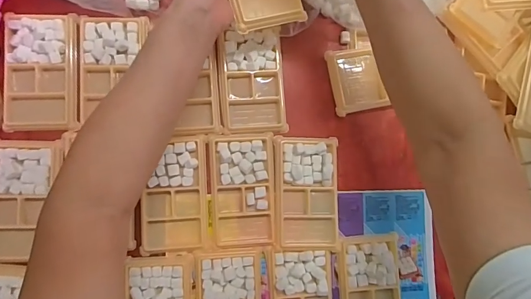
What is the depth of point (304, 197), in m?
0.451
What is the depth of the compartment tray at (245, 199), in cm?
45.6
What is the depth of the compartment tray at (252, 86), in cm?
46.4
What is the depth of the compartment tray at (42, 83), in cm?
44.0
